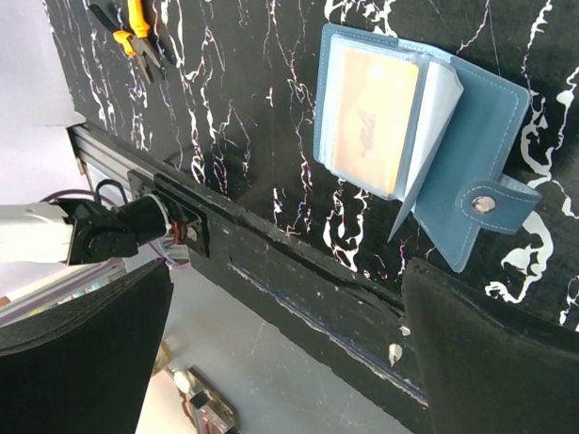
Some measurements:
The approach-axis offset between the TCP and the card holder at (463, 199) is 3.5 centimeters.
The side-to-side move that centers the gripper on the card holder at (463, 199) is 7.7 centimeters to the right.
